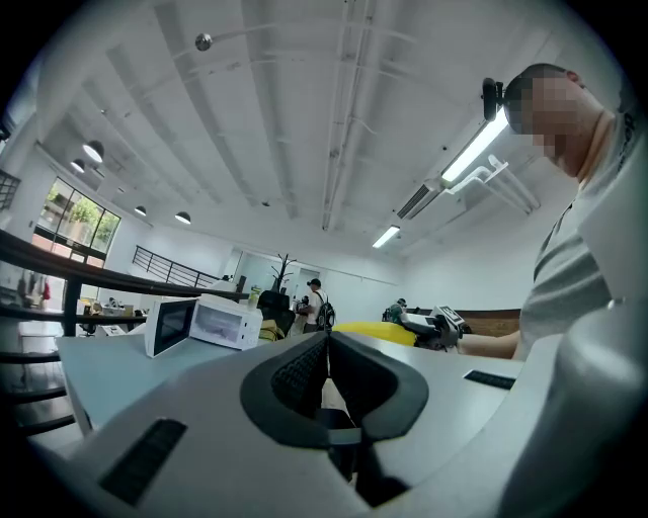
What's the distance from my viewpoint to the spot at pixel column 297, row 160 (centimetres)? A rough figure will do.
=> The depth is 262 cm.
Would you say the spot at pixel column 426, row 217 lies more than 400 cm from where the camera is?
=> no
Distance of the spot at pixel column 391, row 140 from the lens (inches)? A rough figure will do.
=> Around 68 in.
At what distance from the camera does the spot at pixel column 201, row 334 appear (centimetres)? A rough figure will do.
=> 71 cm, roughly.
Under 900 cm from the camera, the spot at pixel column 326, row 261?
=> yes
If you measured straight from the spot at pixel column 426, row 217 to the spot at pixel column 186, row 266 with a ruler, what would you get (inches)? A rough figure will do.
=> About 276 in, straight-line.
